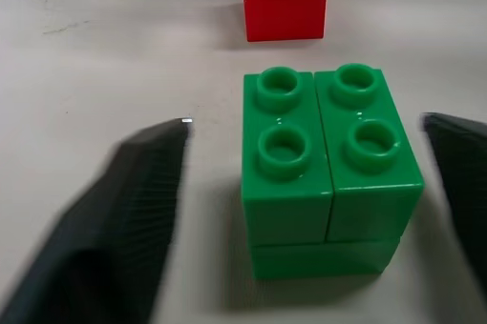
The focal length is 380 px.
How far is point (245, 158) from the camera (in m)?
0.075
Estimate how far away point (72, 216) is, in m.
0.064
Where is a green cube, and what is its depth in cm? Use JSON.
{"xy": [287, 190], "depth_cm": 6.9}
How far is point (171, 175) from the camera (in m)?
0.088
